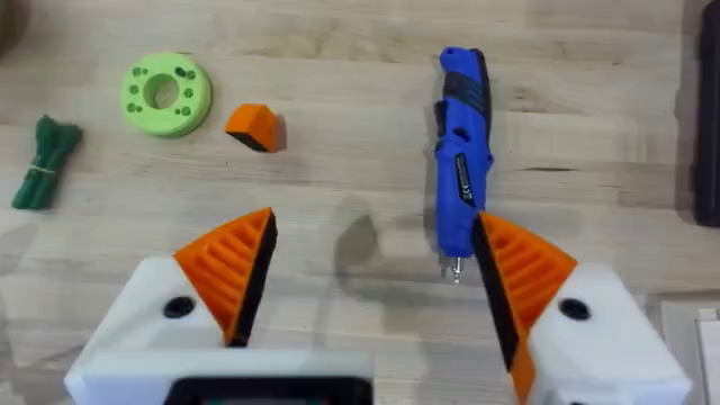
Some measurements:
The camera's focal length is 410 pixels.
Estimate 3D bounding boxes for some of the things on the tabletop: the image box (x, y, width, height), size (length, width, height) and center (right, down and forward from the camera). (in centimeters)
- orange plastic fingertip: [225, 104, 54, 48]; [3.8, 2.9, 7.4]; [-10.1, -7.1, 39.6] cm
- green plastic ring: [120, 52, 92, 85]; [9.0, 8.6, 2.4]; [-19.9, -11.1, 43.0] cm
- green cable bundle: [12, 116, 69, 94]; [9.4, 3.0, 2.8]; [-31.9, -3.7, 42.8] cm

